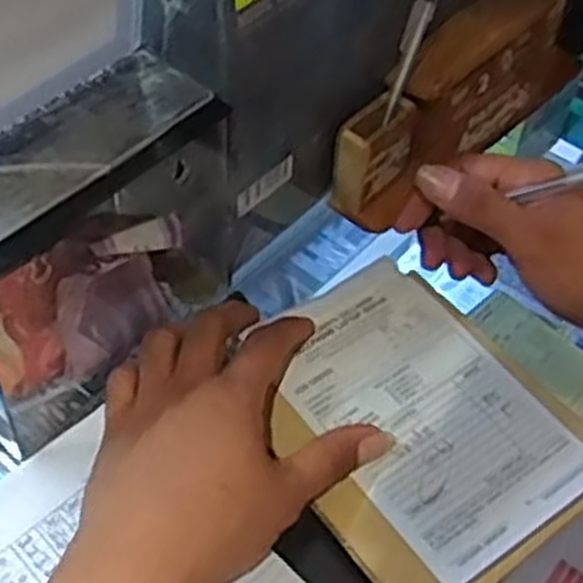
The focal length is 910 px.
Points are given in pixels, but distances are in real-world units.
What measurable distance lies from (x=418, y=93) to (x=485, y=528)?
0.248m

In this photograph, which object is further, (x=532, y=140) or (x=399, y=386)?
(x=532, y=140)

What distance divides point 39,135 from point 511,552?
0.282 metres

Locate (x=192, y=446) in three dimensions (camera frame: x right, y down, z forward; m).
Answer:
(-0.041, 0.064, 0.382)

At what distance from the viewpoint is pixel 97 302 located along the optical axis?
0.450 m

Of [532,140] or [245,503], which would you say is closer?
[245,503]

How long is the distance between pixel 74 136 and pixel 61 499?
0.168 meters

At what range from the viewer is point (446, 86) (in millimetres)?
534

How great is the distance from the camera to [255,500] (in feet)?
1.273

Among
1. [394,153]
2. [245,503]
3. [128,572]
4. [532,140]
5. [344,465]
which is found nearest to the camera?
[128,572]

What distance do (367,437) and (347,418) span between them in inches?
1.05

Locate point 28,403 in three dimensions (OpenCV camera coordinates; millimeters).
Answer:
(-130, 56, 451)

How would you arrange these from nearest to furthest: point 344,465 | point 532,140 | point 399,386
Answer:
point 344,465 < point 399,386 < point 532,140

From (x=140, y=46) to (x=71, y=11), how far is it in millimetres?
56

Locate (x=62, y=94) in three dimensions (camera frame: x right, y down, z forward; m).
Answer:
(-0.106, -0.091, 0.415)

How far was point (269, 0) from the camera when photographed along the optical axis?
1.339ft

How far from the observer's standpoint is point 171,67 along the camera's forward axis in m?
0.428

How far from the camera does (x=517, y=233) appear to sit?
47.7 cm

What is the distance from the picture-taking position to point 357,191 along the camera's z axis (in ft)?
1.782

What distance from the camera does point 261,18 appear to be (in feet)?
1.340

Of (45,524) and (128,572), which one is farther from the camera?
(45,524)

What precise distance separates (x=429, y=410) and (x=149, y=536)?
0.174 metres

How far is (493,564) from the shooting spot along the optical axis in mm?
418
